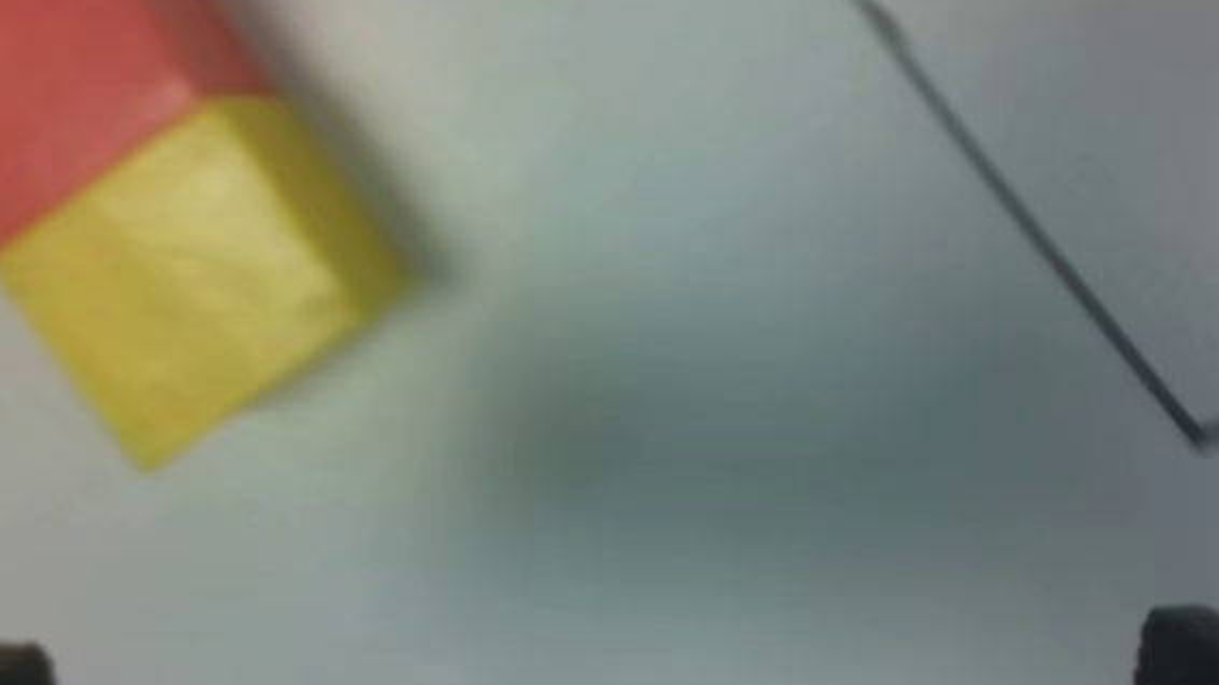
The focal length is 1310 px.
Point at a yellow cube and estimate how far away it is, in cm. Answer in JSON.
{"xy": [220, 257], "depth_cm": 17.6}
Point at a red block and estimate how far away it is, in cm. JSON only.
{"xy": [57, 31], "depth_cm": 17.0}
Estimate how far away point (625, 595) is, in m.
0.22
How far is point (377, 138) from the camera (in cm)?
20.6
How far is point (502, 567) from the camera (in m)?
0.22
